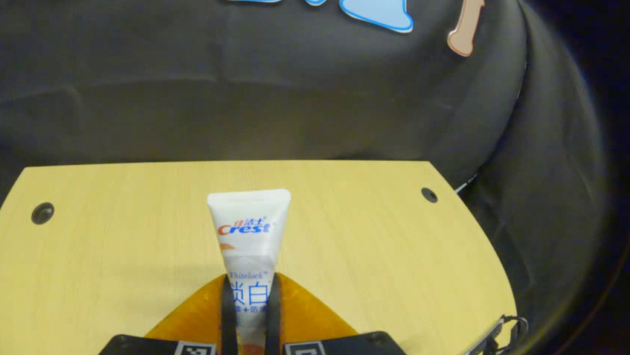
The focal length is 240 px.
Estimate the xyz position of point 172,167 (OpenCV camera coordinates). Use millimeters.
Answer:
(-281, -25, 410)

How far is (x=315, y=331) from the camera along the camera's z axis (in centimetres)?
8.5

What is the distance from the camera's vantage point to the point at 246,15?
0.270 meters

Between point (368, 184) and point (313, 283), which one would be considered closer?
point (313, 283)

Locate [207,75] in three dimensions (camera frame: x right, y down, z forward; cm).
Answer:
(-16.2, -19.1, 32.4)

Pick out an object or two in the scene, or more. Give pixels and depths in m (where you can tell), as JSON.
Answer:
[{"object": "cable", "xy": [482, 350]}, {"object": "white toothpaste tube", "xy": [249, 234], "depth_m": 0.111}, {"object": "wooden desktop", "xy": [110, 264], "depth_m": 0.227}]

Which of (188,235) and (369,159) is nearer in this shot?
(188,235)

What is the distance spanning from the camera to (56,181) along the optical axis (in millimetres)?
265

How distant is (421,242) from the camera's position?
48.8cm

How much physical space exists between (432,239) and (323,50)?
0.506 m

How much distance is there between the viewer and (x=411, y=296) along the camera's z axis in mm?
377

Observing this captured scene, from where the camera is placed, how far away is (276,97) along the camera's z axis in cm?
40.1

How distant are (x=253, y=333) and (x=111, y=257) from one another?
0.296m

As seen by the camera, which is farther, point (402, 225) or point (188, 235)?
point (402, 225)

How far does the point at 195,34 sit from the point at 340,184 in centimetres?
43.7

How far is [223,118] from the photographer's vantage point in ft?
1.301

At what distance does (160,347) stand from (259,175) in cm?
43.3

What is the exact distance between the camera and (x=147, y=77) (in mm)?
278
